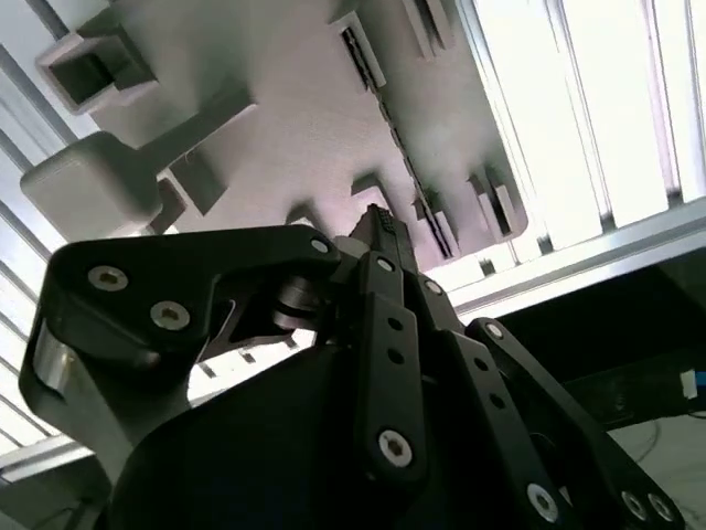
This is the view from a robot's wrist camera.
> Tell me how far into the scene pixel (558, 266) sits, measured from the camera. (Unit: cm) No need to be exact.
about 30 centimetres
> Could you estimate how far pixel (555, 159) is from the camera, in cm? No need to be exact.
about 26 centimetres
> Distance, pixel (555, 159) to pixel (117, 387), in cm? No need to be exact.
about 26 centimetres
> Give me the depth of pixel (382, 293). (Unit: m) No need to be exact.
about 0.11 metres
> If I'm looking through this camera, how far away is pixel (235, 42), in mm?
about 228 millimetres
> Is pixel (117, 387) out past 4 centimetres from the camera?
yes
